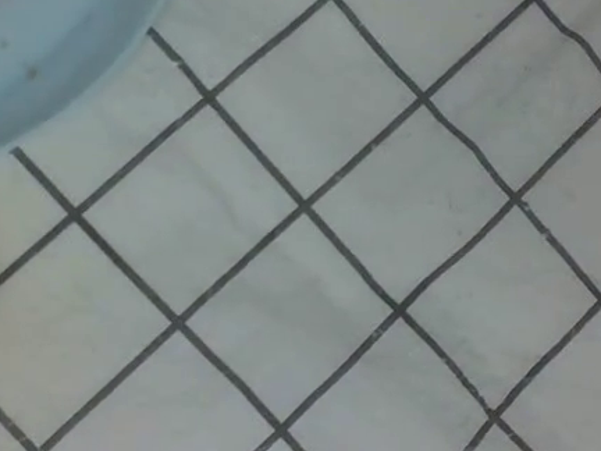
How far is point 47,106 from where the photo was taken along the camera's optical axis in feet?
1.058

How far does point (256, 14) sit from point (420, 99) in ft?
0.175

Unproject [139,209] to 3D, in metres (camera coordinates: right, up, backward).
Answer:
(-0.043, 0.004, -0.337)

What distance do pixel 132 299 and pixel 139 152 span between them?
0.040m

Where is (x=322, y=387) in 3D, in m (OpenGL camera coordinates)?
(0.006, -0.044, -0.341)

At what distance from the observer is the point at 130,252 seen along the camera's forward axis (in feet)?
1.099

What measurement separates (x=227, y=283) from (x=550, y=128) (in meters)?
0.108

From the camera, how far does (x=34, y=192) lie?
1.085 ft

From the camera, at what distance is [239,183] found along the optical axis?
0.345 m

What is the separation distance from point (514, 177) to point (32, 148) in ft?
0.451

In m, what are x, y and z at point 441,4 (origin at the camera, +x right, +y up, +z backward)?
(0.041, 0.065, -0.367)

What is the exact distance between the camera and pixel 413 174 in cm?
35.8

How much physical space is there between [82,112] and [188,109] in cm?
2.9

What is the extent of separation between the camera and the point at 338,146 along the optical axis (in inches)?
13.93

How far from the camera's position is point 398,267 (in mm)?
354

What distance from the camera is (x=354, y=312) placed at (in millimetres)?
349

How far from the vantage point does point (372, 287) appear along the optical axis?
0.351m

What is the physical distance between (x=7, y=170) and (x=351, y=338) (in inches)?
4.07
